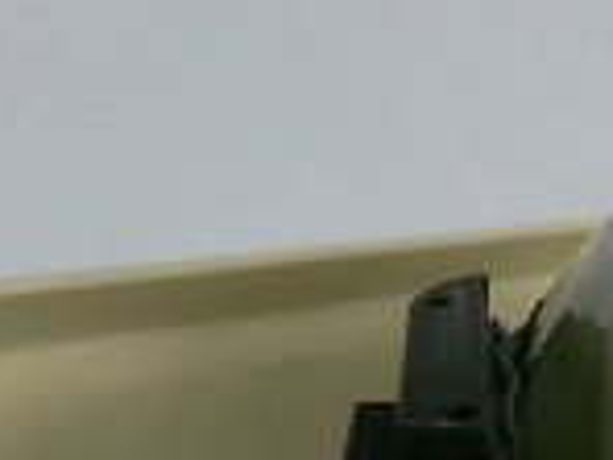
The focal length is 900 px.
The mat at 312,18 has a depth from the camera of 245 mm.
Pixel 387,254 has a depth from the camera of 188 mm.
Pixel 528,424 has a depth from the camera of 95 mm.
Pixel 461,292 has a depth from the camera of 108 mm.
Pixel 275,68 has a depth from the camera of 229 mm.
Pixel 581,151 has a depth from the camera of 251 mm.
